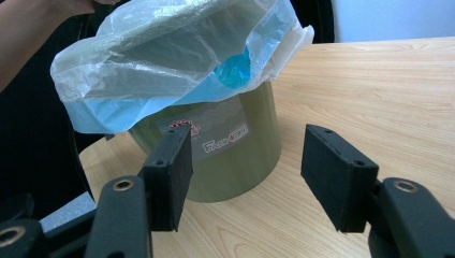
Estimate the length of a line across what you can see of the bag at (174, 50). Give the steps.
Physical size ≈ 20.4 cm
Edges: (56, 88), (295, 12)
Size in pixels = √((295 - 56)² + (88 - 12)²) = 251 px
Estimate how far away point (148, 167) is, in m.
0.070
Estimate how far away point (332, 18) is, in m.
1.761
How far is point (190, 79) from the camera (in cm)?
16.0
